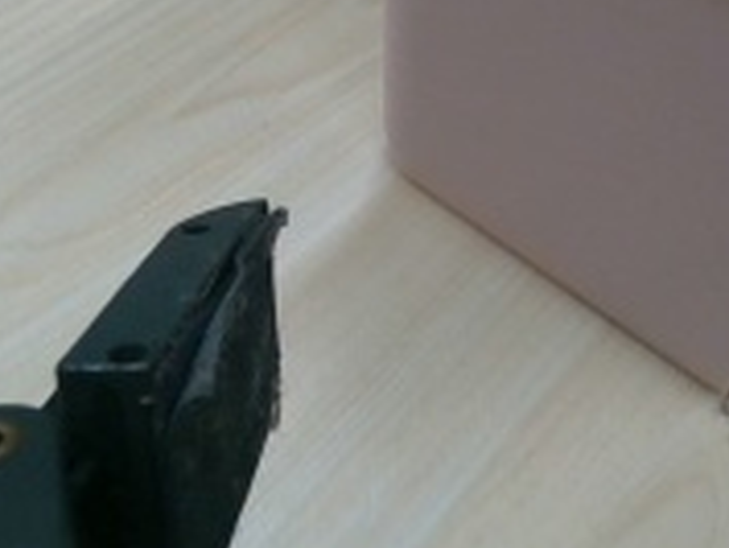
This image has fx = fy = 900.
The estimated depth of the surface at 372,344 from the camera is 25.1 centimeters.
The surface at 195,105 and the surface at 372,344 sit about 10.8 centimeters from each other.
The surface at 195,105 appears at a camera distance of 30.1 centimeters.
